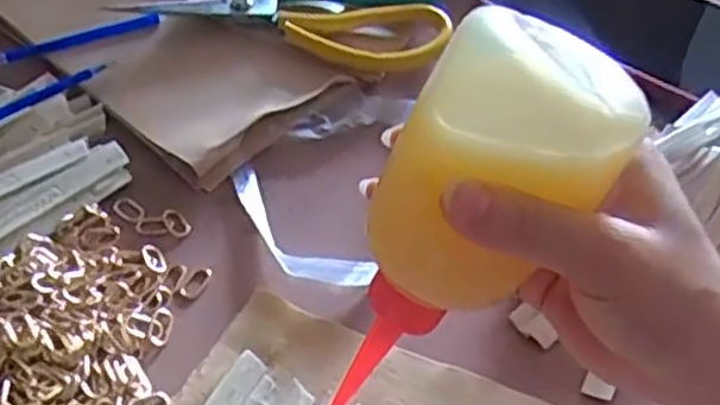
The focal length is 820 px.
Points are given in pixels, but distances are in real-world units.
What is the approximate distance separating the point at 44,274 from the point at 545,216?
22.4 cm

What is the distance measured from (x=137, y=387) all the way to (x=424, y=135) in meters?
0.169

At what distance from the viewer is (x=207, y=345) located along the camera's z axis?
1.175 feet

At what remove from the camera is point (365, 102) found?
45.3 cm

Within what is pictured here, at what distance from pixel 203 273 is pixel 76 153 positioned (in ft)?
0.296

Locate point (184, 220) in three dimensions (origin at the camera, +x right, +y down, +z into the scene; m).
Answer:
(-0.086, 0.009, 0.401)

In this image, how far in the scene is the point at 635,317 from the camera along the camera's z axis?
25.9 cm

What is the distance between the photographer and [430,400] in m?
0.344

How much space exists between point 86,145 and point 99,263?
0.067m

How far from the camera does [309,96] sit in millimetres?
440

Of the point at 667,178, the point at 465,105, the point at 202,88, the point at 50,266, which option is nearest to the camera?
the point at 465,105

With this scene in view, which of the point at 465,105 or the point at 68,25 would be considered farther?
the point at 68,25

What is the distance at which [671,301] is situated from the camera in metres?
0.257

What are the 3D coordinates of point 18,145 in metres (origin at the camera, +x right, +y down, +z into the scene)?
(-0.166, -0.028, 0.398)

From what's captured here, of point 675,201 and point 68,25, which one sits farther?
point 68,25

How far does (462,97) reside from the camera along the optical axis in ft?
0.823

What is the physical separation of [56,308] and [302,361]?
0.106 m

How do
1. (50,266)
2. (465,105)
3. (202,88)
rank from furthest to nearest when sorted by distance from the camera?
(202,88), (50,266), (465,105)

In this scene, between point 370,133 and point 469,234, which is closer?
point 469,234

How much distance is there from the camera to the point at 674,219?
269 millimetres

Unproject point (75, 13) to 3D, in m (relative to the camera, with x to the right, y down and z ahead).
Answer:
(-0.164, -0.109, 0.471)

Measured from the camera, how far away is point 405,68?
0.464 meters

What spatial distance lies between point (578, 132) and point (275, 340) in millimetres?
173
